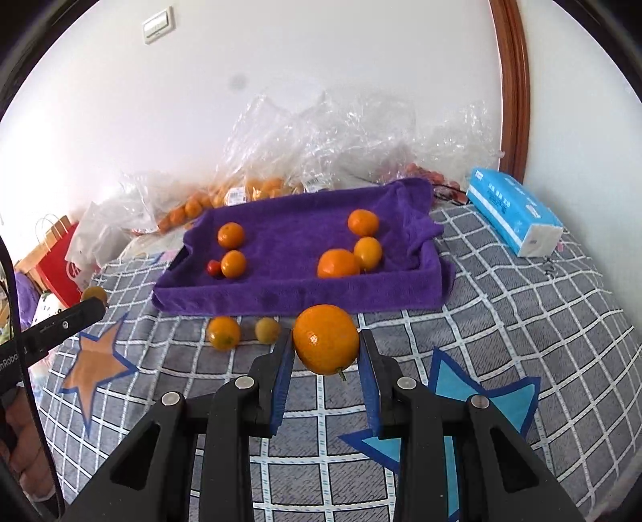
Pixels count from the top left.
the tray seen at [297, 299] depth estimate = 23 centimeters
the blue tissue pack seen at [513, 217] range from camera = 24 centimeters
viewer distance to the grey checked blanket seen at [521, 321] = 18 centimeters
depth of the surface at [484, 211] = 31 centimeters
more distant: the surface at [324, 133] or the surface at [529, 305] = The surface at [324, 133]
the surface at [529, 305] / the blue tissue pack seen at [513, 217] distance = 12 centimeters
